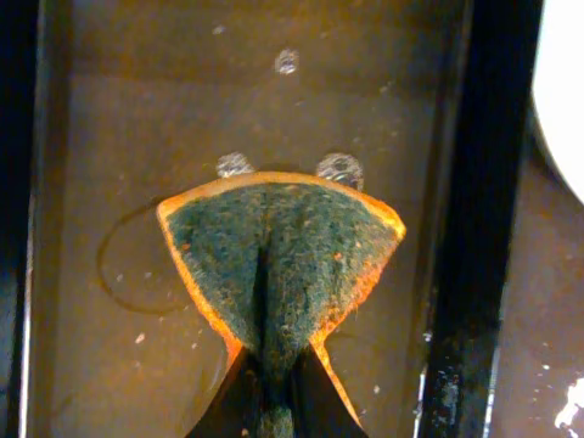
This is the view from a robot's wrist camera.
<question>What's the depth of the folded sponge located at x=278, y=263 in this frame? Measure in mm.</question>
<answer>approximately 84 mm</answer>
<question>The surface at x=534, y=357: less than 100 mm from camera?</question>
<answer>no</answer>
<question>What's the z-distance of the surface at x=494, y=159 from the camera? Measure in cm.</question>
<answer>approximately 14.7 cm</answer>
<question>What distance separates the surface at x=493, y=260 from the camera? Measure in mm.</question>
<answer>approximately 143 mm</answer>
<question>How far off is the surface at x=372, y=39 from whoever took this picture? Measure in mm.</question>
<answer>approximately 168 mm</answer>
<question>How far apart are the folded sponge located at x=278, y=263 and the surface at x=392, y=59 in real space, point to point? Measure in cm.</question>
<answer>approximately 12.4 cm</answer>
